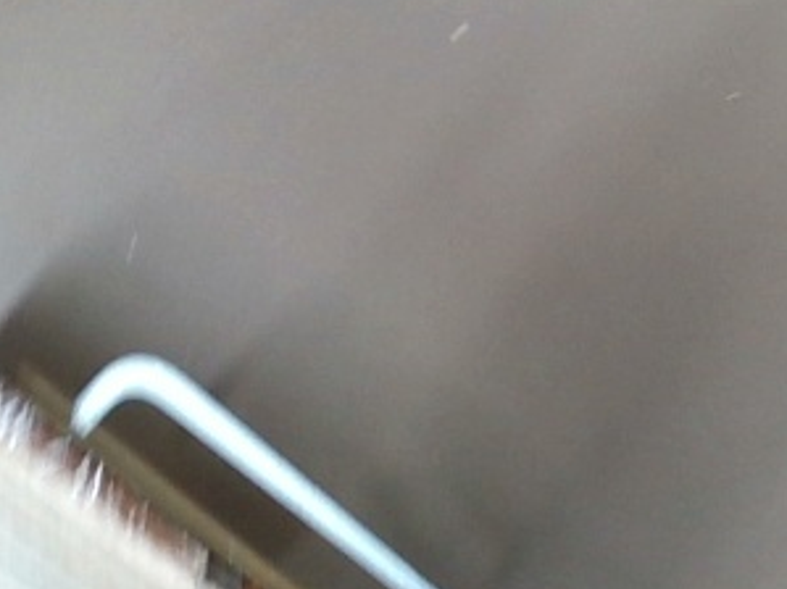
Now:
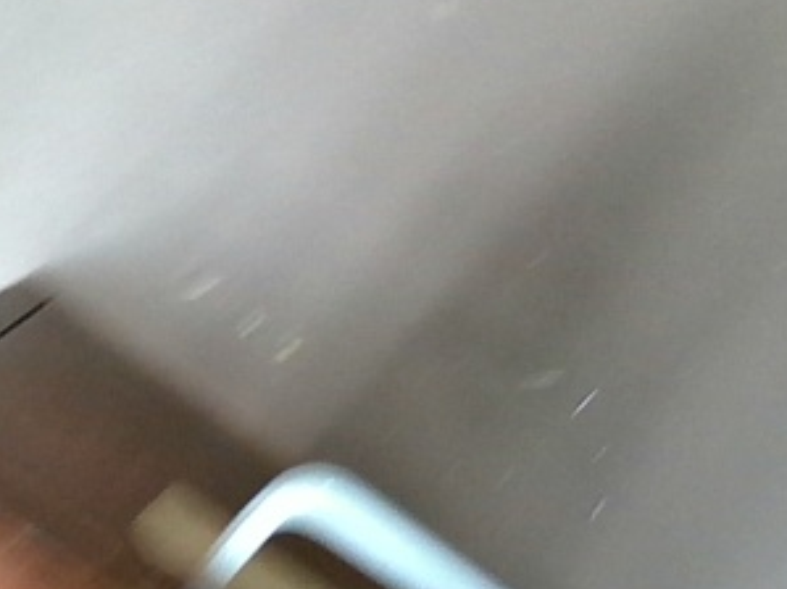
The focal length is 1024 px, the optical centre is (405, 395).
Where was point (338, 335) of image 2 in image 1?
hidden
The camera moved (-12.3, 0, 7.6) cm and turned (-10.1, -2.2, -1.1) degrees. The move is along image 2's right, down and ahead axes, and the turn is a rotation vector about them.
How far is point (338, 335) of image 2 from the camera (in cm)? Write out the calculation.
Match in image 1: hidden, so can't triangulate
Estimated depth ≈ 41.0 cm
